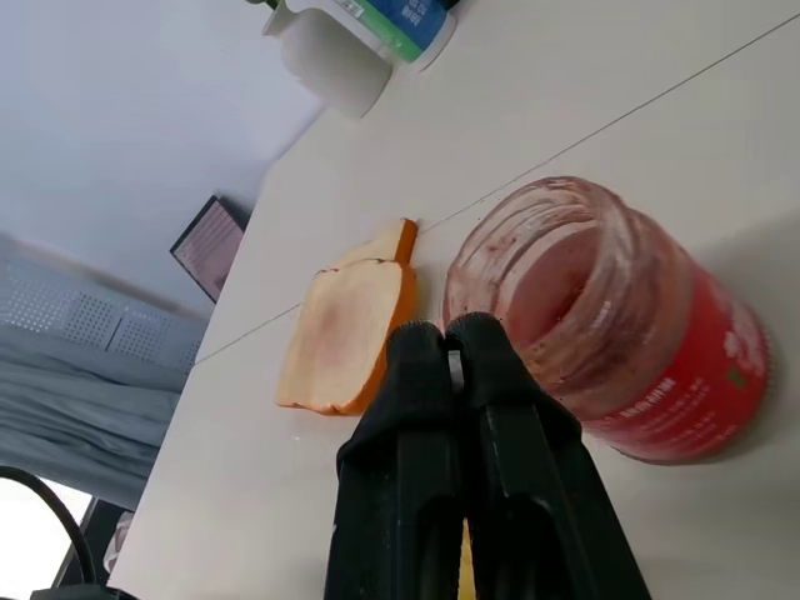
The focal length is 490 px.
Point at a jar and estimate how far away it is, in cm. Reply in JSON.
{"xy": [626, 331], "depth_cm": 10.7}
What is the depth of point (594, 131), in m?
0.248
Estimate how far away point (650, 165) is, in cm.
20.9
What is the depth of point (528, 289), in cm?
14.2
